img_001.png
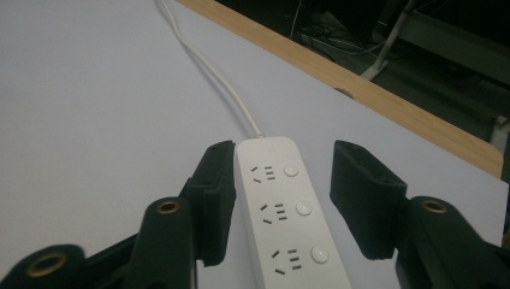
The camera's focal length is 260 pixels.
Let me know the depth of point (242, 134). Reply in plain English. From where the picture was taken, point (242, 134) is about 32.4 centimetres away.
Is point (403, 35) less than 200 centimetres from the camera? Yes.
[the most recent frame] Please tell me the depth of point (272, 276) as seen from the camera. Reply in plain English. The distance from the camera to point (272, 276) is 19.8 centimetres.
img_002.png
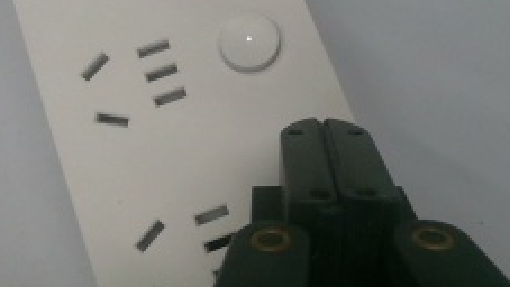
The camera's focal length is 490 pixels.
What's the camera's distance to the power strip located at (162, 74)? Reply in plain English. From the lens, the power strip located at (162, 74) is about 11.3 centimetres away.
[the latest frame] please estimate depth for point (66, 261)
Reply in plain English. Point (66, 261) is at a depth of 13.6 centimetres.
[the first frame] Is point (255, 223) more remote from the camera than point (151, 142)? No.
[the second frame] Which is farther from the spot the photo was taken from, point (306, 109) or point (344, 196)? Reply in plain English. As for point (306, 109) and point (344, 196), the farther away is point (306, 109).
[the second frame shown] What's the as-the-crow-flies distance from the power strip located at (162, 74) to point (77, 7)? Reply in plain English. The power strip located at (162, 74) and point (77, 7) are 2.7 centimetres apart.
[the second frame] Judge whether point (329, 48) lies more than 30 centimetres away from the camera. No.
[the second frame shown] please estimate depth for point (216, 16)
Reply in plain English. Looking through the camera, point (216, 16) is about 11.6 centimetres away.
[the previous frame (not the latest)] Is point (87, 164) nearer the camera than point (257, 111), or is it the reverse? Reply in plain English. Between point (87, 164) and point (257, 111), the one closer to the camera is point (87, 164).
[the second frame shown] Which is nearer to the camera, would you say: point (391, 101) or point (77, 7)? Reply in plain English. Between point (77, 7) and point (391, 101), the nearer to the camera turns out to be point (77, 7).
